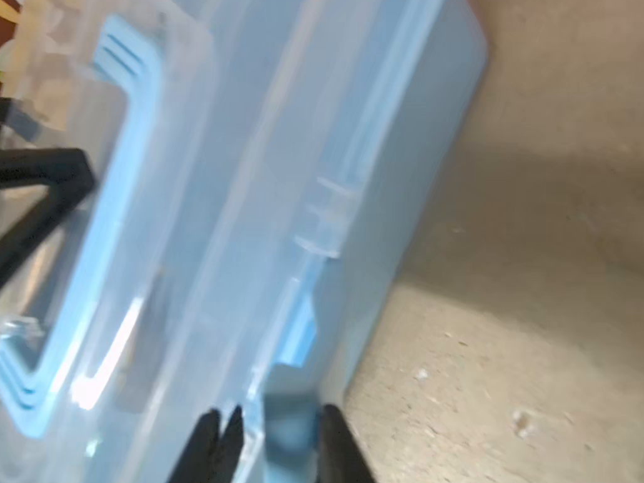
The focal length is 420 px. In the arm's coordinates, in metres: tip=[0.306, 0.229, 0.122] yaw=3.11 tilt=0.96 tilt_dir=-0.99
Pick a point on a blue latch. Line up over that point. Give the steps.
Blue latch: at (290, 465)
Where the gripper would land: (263, 435)
Gap right in the image ≈ 0.006 m
Gap up in the image ≈ -0.005 m
Image right, in the arm's axes = (cos(yaw), sin(yaw)) = (cos(3.11), sin(3.11)) = (-1.000, 0.032)
Image up, in the arm's axes = (-sin(yaw), cos(yaw)) = (-0.032, -1.000)
Move = gap right * image right + gap up * image up = 0.006 * (-1.000, 0.032) + (-0.005) * (-0.032, -1.000) = (-0.006, 0.005) m
Target = tip + move = (0.306, 0.229) + (-0.006, 0.005) = (0.300, 0.234) m
Distance to move = sqrt((-0.006)^2 + 0.005^2) = 0.008 m
Lined up before moving (within 0.02 m)? 0.008 < 0.02, so yes
